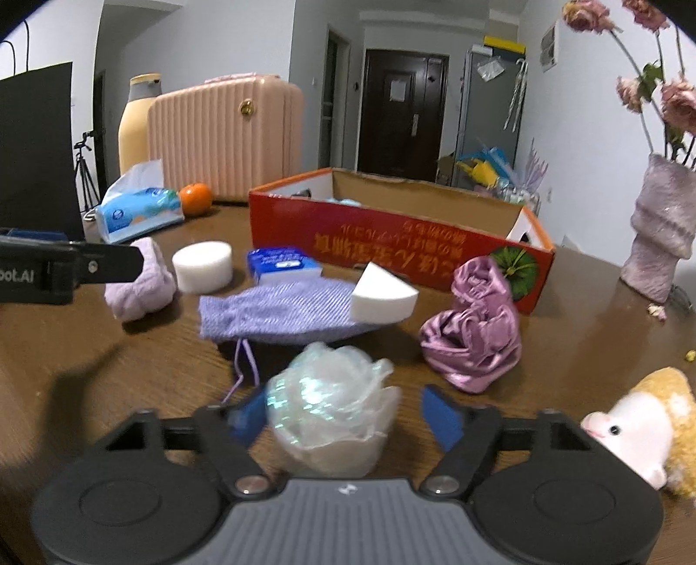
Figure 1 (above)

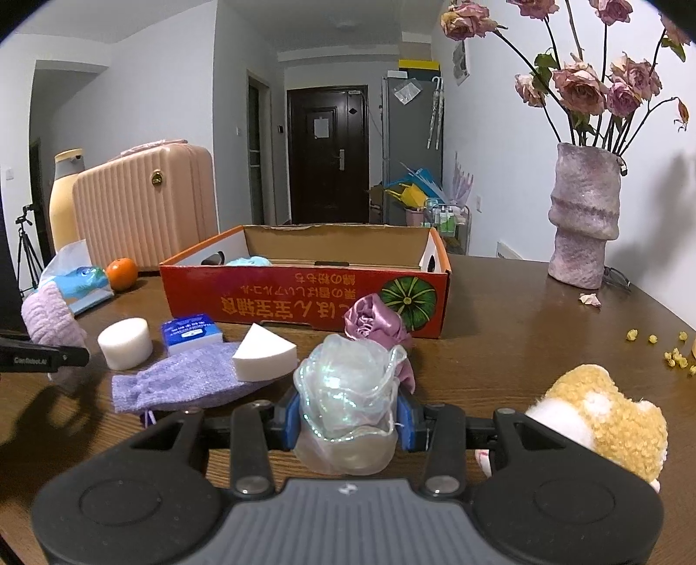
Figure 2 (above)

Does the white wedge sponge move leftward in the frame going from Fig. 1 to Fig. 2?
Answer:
Yes
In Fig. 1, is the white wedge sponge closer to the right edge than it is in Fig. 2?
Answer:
Yes
